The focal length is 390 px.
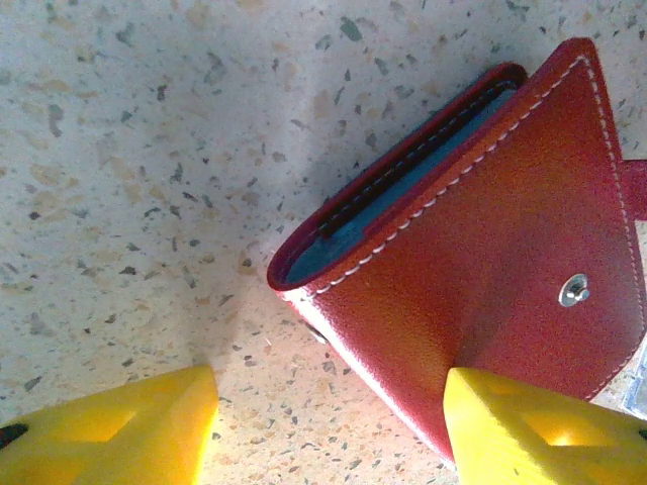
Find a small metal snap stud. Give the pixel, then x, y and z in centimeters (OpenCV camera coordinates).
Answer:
(574,291), at (6.2, 1.2, 9.6)

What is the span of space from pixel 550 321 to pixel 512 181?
0.141 ft

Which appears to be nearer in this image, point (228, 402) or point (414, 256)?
point (414, 256)

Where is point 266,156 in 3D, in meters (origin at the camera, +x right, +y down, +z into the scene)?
(-0.011, -0.017, 0.078)

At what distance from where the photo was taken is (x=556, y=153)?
0.077 m

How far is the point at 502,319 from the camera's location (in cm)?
9.0

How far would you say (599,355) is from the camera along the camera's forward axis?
0.113 metres

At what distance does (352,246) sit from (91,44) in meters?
0.054

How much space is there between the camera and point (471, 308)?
0.085 metres

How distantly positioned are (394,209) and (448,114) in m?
0.029

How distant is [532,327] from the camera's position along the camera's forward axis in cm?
9.5

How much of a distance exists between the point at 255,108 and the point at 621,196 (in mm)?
85

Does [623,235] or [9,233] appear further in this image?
[623,235]

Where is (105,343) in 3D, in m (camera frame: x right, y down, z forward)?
(-0.045, 0.021, 0.080)

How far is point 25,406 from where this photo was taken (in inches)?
3.12

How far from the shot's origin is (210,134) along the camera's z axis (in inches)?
2.88

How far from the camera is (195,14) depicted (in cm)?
6.6
